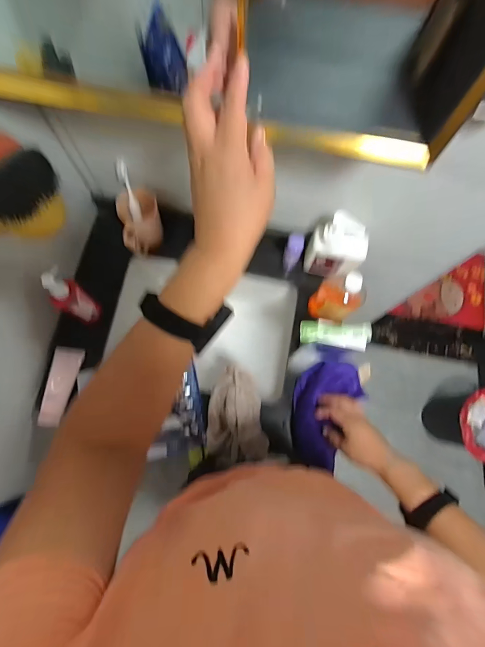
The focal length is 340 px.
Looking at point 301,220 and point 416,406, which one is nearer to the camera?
point 301,220

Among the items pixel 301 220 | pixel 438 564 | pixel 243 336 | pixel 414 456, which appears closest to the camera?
pixel 438 564

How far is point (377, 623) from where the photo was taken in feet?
0.622

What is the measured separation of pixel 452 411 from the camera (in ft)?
4.899

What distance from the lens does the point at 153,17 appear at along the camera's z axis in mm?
898

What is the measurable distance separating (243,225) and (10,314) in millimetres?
475

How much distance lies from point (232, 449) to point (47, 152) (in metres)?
0.629

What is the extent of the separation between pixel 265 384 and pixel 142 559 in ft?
2.030

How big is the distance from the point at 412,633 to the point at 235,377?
50.1 centimetres

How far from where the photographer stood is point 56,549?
0.733 feet

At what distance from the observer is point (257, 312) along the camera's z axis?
840 mm

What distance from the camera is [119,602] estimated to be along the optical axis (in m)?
0.188

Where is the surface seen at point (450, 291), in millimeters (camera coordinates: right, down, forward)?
(1002, -151, 1619)

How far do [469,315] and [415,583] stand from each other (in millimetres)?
1669

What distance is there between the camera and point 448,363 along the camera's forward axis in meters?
1.561

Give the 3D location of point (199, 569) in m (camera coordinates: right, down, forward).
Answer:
(-0.027, 0.157, 0.216)

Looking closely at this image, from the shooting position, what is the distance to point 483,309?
62.85 inches

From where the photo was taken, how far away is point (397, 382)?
1482 mm

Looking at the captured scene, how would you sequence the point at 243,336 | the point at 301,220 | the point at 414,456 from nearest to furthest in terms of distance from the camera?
the point at 301,220
the point at 243,336
the point at 414,456

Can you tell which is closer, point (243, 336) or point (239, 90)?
point (239, 90)

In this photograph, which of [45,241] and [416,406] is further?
[416,406]

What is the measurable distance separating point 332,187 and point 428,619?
2.006 ft

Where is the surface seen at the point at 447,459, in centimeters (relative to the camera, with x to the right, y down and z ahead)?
(86.7, 57.3, 142.4)
